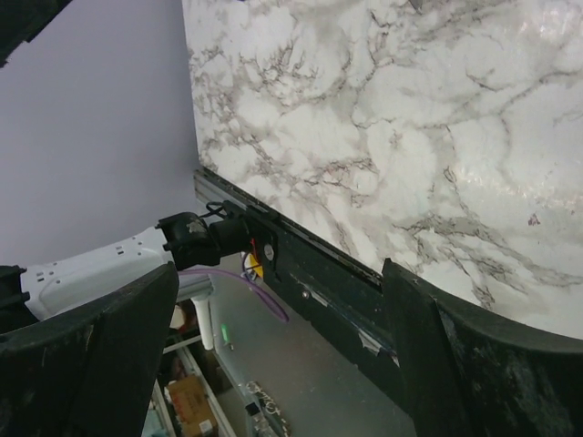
Between the spot at (562, 235) and the spot at (263, 307), which is at greater depth?
Options: the spot at (263, 307) | the spot at (562, 235)
the spot at (263, 307)
what is distance between the spot at (217, 392) and the spot at (320, 404)
Options: 229.6 cm | 390.9 cm
229.6 cm
Is it more than 40 cm from the camera to the spot at (183, 58)?
Options: No | Yes
Yes
Looking at this photo, is the spot at (252, 182) or the spot at (217, 392) farther from where the picture was taken?
Options: the spot at (217, 392) | the spot at (252, 182)
the spot at (217, 392)
What distance is the spot at (320, 404) from the camera at?
Options: 33.9 cm | 20.3 cm | 56.6 cm | 12.1 cm
56.6 cm
